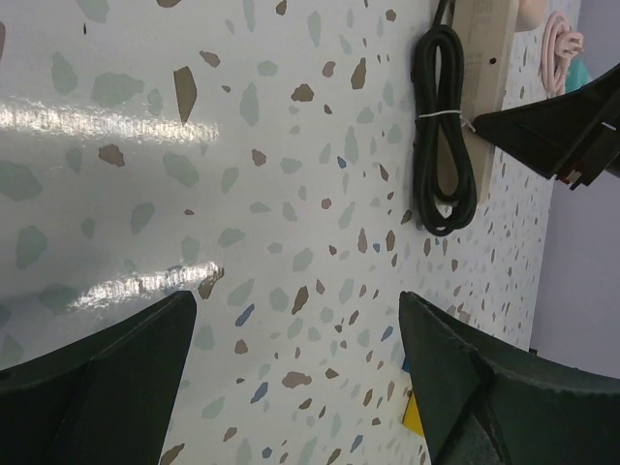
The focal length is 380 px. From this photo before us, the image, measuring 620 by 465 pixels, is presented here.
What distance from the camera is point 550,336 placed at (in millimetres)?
783

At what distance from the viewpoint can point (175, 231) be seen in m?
0.186

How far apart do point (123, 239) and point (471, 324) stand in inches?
18.43

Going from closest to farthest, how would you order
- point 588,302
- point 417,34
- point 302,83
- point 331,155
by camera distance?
1. point 302,83
2. point 331,155
3. point 417,34
4. point 588,302

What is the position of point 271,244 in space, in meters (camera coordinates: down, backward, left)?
(0.006, -0.233, 0.027)

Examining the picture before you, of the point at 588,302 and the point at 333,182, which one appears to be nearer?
the point at 333,182

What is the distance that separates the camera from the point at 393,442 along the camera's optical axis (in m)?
0.397

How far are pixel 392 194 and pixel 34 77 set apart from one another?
0.251m

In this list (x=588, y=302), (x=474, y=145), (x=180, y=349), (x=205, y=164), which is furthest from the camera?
(x=588, y=302)

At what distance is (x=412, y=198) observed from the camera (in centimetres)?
34.6

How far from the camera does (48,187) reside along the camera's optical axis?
0.478ft

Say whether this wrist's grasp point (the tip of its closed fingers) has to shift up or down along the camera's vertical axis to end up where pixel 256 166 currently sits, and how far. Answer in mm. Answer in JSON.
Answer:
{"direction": "up", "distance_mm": 64}

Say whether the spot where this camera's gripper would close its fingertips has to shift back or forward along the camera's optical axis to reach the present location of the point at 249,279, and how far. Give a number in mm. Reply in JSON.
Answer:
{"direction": "forward", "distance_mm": 76}

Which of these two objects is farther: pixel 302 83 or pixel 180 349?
pixel 302 83

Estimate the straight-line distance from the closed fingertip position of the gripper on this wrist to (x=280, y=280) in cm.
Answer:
9.5

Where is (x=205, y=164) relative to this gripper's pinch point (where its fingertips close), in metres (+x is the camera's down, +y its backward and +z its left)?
(-0.061, -0.044, 0.048)

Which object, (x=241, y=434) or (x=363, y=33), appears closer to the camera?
(x=241, y=434)

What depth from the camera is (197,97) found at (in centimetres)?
18.3

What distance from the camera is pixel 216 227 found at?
0.202 metres

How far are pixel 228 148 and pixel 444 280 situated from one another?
0.310 m

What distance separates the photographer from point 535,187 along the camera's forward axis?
2.080 feet

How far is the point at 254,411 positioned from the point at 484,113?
30.5 centimetres

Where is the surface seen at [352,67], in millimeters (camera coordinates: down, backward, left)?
(-116, -260, -25)

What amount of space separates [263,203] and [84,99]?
0.335 ft

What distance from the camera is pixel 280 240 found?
23.7 centimetres

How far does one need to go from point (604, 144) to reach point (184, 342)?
0.318 metres

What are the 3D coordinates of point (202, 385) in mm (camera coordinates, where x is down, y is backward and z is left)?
(84, -212, 64)
